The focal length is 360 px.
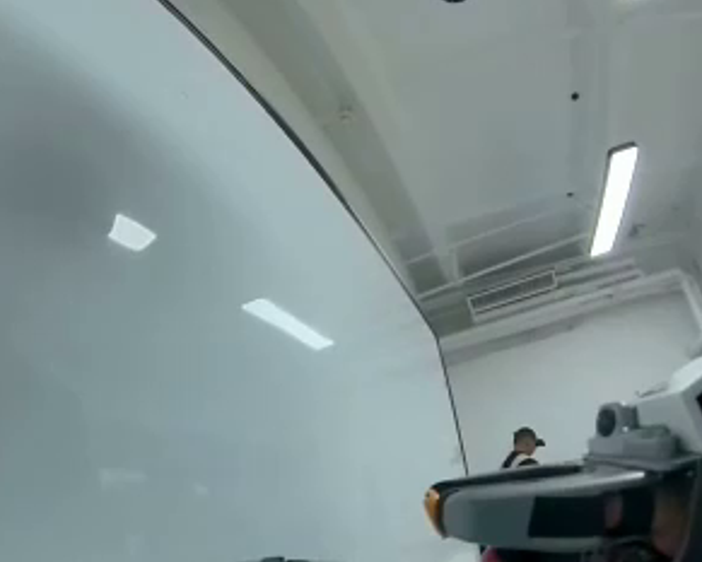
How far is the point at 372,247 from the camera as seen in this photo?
0.692 m

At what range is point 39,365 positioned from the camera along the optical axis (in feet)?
0.312

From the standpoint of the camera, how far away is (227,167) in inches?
11.23

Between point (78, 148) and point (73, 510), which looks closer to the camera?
point (73, 510)

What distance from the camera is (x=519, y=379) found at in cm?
415.2

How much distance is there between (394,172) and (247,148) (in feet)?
9.467

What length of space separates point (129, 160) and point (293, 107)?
2.341m

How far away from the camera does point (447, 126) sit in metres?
2.771

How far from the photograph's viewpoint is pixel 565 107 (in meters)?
2.706

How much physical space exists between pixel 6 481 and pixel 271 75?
2.459 metres

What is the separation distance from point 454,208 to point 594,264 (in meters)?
1.895

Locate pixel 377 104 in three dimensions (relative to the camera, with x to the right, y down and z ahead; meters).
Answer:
(0.197, -1.190, 2.496)

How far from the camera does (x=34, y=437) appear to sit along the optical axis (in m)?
0.082

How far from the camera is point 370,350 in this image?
43.8 cm

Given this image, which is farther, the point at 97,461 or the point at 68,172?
the point at 68,172

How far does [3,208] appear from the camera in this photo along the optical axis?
0.105 metres

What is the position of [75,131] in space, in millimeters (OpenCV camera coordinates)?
(-131, -83, 153)

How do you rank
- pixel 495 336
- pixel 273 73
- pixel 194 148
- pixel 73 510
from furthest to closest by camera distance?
pixel 495 336 > pixel 273 73 > pixel 194 148 > pixel 73 510

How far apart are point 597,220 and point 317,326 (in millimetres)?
3274

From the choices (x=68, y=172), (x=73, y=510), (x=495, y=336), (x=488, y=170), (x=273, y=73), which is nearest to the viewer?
(x=73, y=510)

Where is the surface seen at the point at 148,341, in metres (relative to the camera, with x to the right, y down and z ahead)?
(-0.090, 0.024, 0.145)

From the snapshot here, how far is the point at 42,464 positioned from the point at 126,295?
0.272ft

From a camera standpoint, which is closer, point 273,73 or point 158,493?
point 158,493
